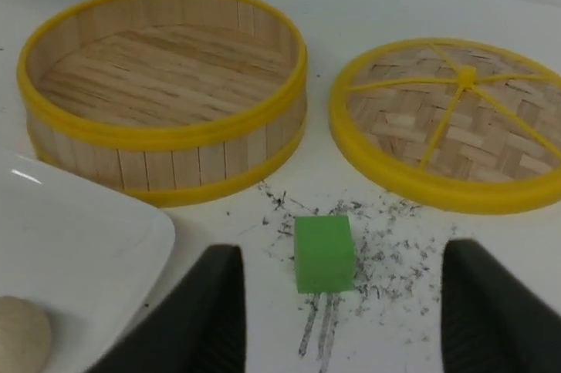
Imagine someone sliding the steamer basket at pixel [162, 70] over to the green cube at pixel [323, 236]. Right or left, in the image? Answer: right
Given a 0.02m finger opening, is the green cube at pixel [323, 236] narrow enough? (Y/N) Answer: N
To get to the steamer basket at pixel [162, 70] in this view, which way must the woven lid slide, left or right? Answer: left
